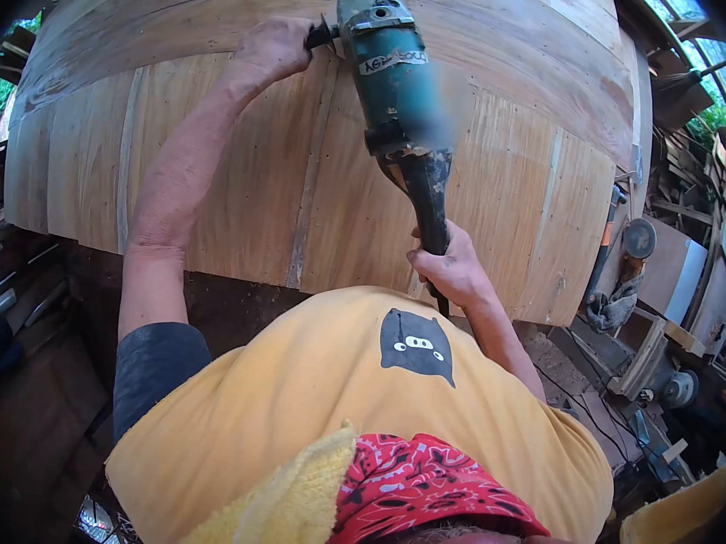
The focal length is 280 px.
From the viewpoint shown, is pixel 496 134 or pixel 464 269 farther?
pixel 496 134

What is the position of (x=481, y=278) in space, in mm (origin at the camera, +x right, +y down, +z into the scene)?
(151, 8, 334)

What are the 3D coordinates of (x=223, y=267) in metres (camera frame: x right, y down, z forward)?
(-0.256, -0.008, 0.466)

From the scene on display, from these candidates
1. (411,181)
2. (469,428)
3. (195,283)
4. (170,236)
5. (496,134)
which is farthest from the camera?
(195,283)

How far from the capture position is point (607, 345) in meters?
0.80

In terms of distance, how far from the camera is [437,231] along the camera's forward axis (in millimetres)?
331

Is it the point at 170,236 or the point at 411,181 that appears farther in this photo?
the point at 411,181

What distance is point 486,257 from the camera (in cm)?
46.8

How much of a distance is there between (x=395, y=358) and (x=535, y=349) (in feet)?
5.47

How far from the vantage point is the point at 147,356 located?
0.537 feet

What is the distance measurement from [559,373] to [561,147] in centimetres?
187.8

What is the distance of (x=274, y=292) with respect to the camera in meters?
1.44

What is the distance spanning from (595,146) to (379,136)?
0.49 m

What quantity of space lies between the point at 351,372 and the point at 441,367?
80 millimetres

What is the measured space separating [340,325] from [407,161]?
0.20 m

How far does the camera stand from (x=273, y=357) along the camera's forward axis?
21.8 cm

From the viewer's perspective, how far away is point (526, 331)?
1490 mm

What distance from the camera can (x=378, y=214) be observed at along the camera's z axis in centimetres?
44.1

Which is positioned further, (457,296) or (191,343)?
(457,296)

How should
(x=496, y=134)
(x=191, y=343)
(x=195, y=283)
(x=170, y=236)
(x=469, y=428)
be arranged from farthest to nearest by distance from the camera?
(x=195, y=283) > (x=496, y=134) > (x=170, y=236) > (x=191, y=343) > (x=469, y=428)

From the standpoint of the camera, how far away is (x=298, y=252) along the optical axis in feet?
1.51

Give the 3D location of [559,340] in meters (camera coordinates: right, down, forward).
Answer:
(0.928, 0.323, 1.047)

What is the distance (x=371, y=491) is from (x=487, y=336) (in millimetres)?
290
